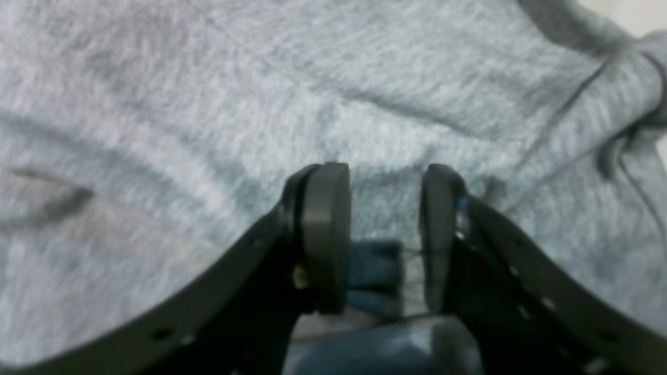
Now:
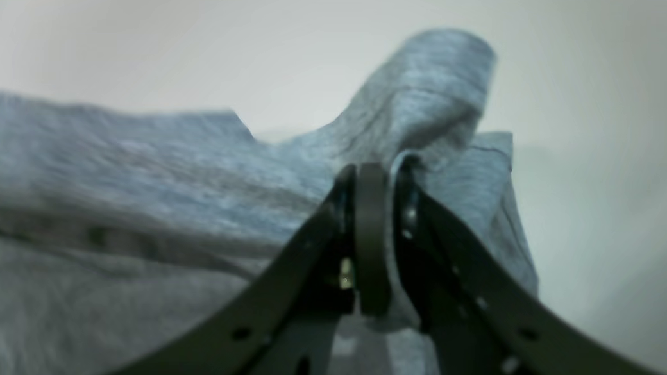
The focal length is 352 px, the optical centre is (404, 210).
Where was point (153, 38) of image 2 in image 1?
out of view
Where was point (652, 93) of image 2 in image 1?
out of view
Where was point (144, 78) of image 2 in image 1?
out of view
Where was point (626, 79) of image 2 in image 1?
out of view
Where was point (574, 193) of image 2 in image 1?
out of view
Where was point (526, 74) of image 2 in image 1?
out of view
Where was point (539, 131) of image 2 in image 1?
out of view
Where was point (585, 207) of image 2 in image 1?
out of view
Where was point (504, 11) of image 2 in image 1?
out of view
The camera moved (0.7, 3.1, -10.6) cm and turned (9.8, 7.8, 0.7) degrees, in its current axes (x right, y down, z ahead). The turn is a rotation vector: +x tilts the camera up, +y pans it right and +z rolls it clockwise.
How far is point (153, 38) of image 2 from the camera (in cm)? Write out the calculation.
Same point in image 1: out of view, so can't triangulate
Depth by eye ≈ 19.9 cm
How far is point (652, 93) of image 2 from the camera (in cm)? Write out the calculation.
Same point in image 1: out of view, so can't triangulate
Depth by eye ≈ 26.3 cm
